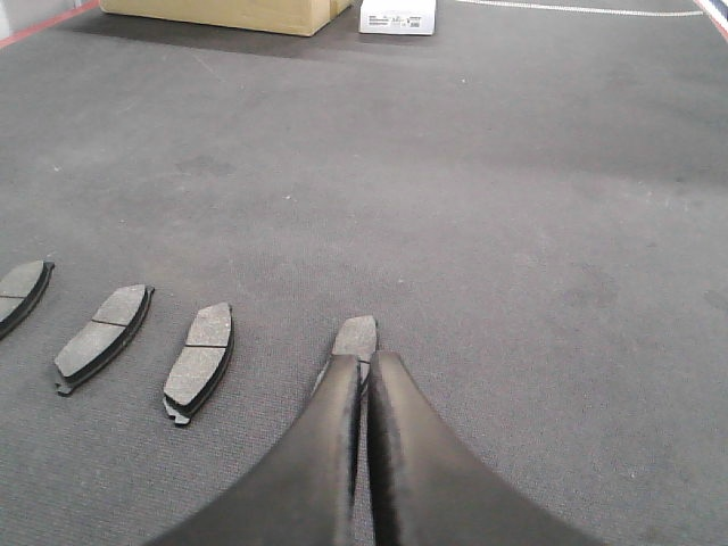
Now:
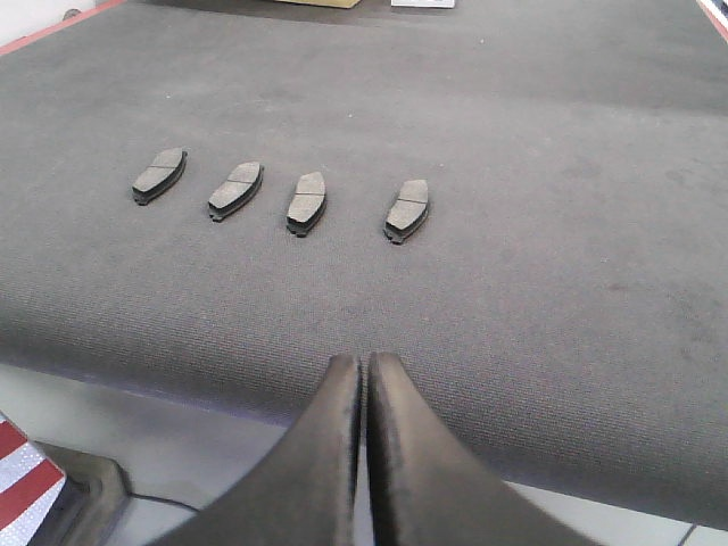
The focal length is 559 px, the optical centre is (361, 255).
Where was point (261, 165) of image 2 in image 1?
[148, 288]
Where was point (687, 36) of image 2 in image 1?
[709, 74]
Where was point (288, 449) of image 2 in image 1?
on the gripper
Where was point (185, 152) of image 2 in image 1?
[51, 265]
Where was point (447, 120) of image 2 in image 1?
[414, 203]
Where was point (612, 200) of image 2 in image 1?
[635, 347]
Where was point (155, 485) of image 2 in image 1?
out of view
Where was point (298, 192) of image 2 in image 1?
[189, 343]
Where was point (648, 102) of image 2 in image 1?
[672, 173]
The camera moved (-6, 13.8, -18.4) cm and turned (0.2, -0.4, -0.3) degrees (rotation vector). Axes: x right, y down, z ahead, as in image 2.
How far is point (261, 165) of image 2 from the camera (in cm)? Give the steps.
In image 1: (148, 288)
Lens distortion: small
Without the rotation = (148, 288) rotated by (-0.2, 0.4, 0.3) degrees = (152, 289)
Parallax in y = 289 − 165 = 124 px
Pixels from centre = 289 − 255 = 34 px
Depth = (focal length × move down − pixels from centre × move ahead) / parallax = (559 × 13.8 − 34 × (-18.4)) / 124 = (7714.2 − (-625.6)) / 124 = 8339.8 / 124 = 67.3 cm
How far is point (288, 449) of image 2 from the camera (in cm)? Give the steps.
In image 1: it moves with the camera, so can't triangulate
Depth by eye ≈ 8.0 cm
